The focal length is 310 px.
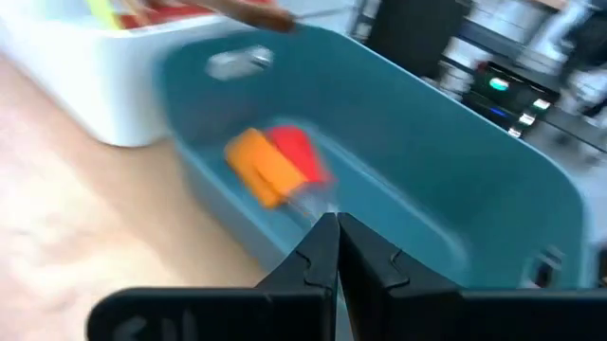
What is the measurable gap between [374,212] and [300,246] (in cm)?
14.9

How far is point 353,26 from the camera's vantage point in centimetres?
249.1

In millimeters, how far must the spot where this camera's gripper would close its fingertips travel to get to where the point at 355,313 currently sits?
34

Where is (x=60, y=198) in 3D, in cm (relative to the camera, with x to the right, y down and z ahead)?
(-13.7, 1.4, 17.0)

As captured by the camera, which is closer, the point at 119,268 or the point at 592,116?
the point at 119,268

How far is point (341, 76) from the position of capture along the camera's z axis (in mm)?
220

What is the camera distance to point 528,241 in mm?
166

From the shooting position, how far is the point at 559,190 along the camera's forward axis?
0.166 metres

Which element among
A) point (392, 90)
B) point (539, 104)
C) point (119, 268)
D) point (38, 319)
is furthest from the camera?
point (539, 104)

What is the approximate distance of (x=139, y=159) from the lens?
0.202 meters

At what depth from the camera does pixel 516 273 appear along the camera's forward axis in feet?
0.517

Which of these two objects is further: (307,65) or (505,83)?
(505,83)

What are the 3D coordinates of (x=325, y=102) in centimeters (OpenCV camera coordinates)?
(1.6, -5.4, 23.7)

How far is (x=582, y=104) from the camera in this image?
2.335m

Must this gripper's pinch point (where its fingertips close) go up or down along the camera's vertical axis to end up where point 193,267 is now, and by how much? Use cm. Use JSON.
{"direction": "down", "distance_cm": 3.2}

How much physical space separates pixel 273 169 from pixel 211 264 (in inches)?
2.81

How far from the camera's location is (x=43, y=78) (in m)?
0.200

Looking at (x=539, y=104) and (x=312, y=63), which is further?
(x=539, y=104)

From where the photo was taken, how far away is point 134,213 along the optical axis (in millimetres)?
175

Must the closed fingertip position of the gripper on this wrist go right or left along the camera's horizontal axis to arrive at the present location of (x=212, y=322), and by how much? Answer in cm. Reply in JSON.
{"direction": "left", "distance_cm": 2.1}

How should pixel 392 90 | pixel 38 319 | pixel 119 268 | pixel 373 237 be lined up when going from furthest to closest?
pixel 392 90
pixel 119 268
pixel 38 319
pixel 373 237

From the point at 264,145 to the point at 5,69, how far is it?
0.201 meters

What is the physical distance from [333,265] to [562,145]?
294.3cm

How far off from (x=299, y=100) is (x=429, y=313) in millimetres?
216

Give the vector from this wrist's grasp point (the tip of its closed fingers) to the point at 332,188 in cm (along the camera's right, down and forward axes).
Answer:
(0.9, -0.7, 11.2)

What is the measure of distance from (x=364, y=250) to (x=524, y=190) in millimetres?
160

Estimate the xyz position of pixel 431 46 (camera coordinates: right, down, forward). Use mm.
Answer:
(797, -805, 1944)
